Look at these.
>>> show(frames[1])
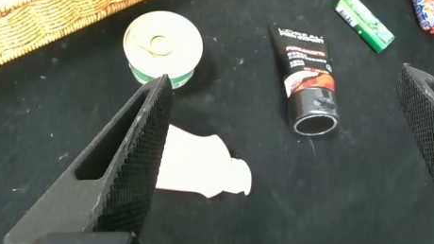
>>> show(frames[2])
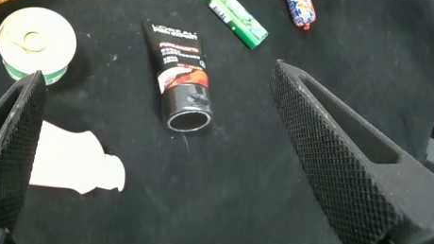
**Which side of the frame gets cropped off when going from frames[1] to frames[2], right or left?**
Left

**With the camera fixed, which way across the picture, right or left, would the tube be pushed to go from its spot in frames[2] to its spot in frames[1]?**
Right

